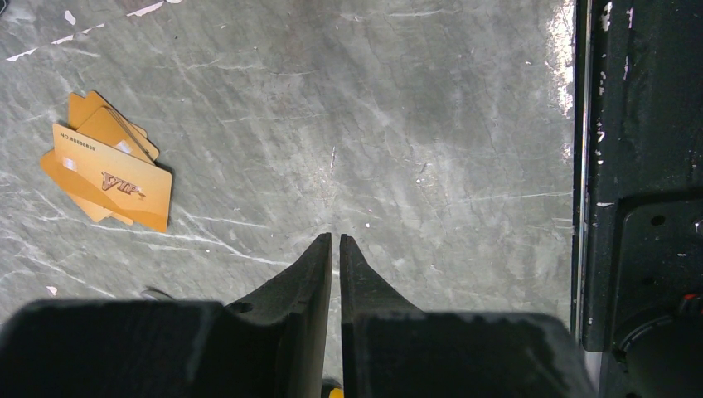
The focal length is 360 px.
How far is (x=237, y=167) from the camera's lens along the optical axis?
22.8 cm

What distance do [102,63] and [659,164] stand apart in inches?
12.24

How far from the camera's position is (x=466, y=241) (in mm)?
221

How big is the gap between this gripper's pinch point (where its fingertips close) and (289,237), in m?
0.104

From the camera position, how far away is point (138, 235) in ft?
0.904

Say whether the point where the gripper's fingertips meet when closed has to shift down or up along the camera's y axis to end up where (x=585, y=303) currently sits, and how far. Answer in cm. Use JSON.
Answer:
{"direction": "down", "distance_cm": 4.8}

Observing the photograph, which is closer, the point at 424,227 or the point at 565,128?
the point at 565,128

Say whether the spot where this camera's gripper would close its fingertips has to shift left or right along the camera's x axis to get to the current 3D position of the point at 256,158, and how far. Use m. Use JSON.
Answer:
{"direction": "left", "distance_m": 0.052}

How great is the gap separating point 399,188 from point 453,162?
0.113 ft

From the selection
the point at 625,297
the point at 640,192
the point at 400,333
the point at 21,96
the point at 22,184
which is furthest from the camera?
the point at 22,184

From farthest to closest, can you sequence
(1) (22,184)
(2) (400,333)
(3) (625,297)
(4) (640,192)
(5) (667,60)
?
(1) (22,184) > (3) (625,297) > (4) (640,192) > (5) (667,60) > (2) (400,333)

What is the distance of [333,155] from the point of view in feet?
0.692

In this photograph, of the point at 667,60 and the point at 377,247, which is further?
the point at 377,247

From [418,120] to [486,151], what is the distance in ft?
0.132

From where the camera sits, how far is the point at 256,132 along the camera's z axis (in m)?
0.213

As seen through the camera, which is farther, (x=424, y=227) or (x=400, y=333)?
(x=424, y=227)

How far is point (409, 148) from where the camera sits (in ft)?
0.655

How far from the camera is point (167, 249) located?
0.276 meters

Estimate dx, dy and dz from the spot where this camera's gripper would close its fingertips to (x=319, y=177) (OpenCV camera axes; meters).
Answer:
(-0.013, -0.032, 0.070)

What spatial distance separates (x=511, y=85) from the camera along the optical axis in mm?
174

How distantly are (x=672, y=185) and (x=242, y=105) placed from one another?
233mm

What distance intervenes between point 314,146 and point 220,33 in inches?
3.05

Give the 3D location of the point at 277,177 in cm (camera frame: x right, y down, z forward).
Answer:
(-4.6, -1.5, 22.6)

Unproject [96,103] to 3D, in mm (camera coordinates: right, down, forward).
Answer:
(-161, -62, 224)

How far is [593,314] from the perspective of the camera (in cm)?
22.6

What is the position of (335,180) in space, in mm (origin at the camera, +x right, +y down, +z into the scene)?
(-9, -13, 218)

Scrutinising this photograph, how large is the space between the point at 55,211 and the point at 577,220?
1.221 feet
